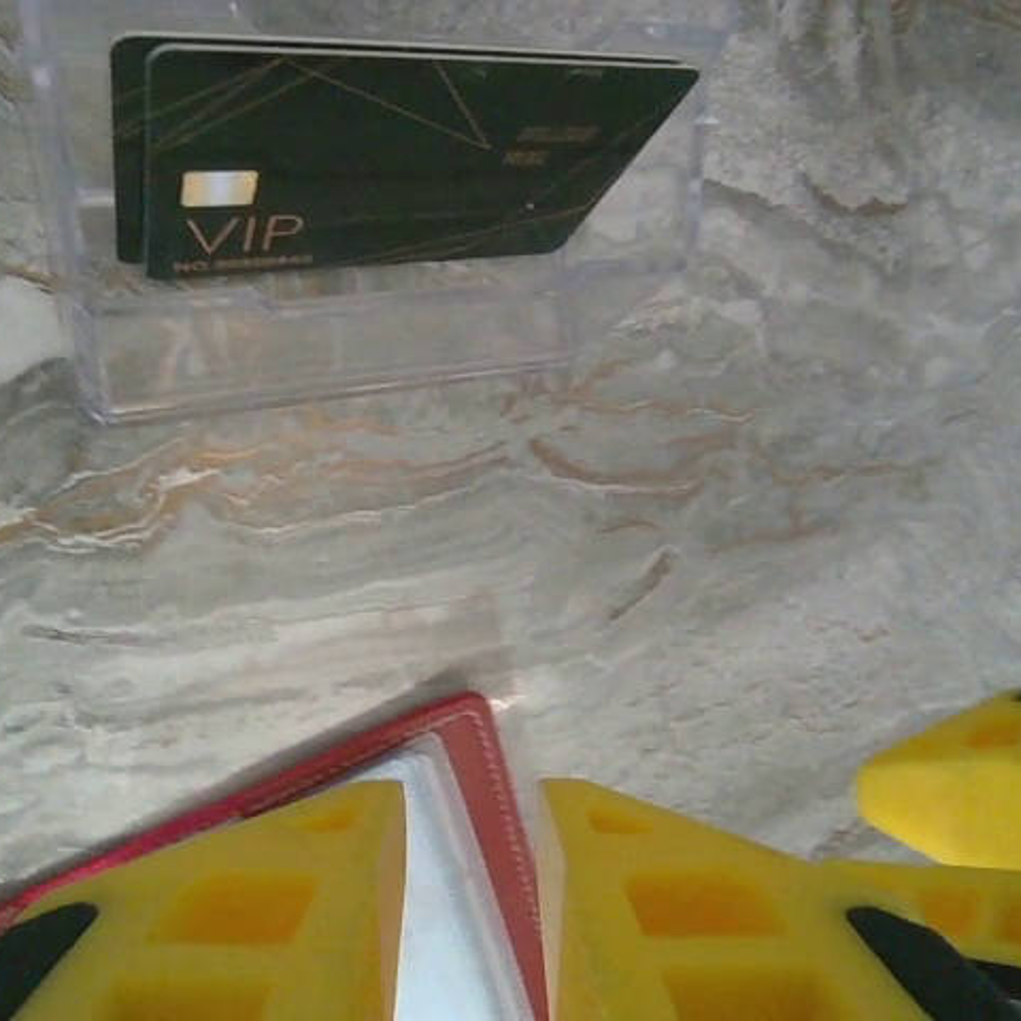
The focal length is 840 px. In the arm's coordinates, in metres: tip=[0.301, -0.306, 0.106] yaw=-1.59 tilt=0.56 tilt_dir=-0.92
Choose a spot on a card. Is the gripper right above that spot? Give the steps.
Card: pixel (313, 158)
Going straight down, the gripper lands at: (282, 638)
Offset right in the picture ≈ -0.003 m
Offset up in the picture ≈ 0.084 m
Picture right, in the arm's axes = (cos(yaw), sin(yaw)) = (cos(-1.59), sin(-1.59)) = (-0.019, -1.000)
Picture up, in the arm's axes = (-sin(yaw), cos(yaw)) = (1.000, -0.019)
Move = offset right × picture right + offset up × picture up = -0.003 × (-0.019, -1.000) + 0.084 × (1.000, -0.019) = (0.084, 0.001) m
Goal = tip + move = (0.301, -0.306) + (0.084, 0.001) = (0.385, -0.305) m
Length of the move = √(0.084² + 0.001²) = 0.084 m
Lined up (within 0.02 m)? 0.084 ≥ 0.02, so no
